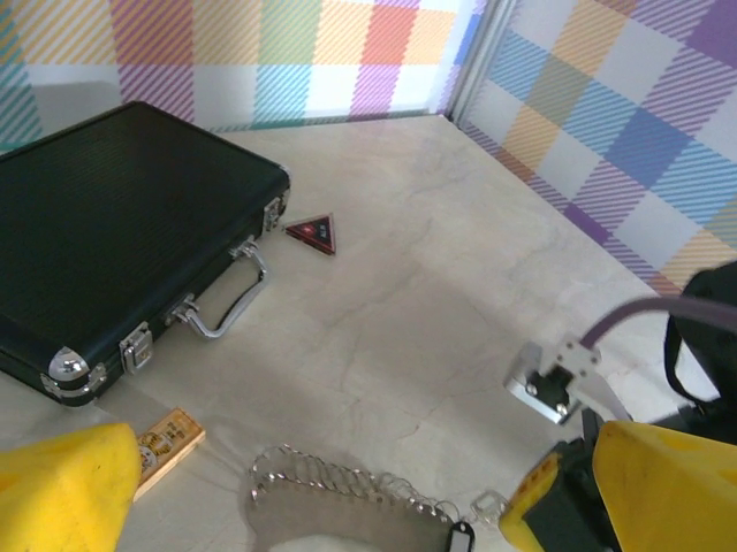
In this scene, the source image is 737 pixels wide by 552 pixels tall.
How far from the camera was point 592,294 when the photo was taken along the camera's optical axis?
0.581 meters

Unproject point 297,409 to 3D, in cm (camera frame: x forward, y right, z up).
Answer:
(36.6, -5.2, -10.7)

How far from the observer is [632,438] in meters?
0.081

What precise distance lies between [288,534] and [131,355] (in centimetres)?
16.6

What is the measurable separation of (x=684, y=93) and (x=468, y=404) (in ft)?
1.774

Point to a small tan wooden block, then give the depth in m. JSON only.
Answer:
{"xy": [167, 442], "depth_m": 0.309}

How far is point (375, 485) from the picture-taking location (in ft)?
1.116

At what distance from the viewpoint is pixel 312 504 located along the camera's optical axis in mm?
319

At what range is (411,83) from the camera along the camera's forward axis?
80.2 cm

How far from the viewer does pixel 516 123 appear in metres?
0.824

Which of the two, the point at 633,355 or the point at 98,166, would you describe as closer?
the point at 98,166

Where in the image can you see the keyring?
(460, 537)

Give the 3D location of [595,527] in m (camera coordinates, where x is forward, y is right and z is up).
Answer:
(0.251, 0.131, -0.140)

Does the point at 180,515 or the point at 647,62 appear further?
the point at 647,62

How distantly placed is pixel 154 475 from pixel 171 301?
0.413ft

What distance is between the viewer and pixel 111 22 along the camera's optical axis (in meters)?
0.487

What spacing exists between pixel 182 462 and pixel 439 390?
0.223m

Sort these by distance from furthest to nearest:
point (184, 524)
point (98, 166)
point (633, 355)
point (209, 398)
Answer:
point (633, 355) → point (98, 166) → point (209, 398) → point (184, 524)

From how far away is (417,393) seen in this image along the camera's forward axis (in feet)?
1.332
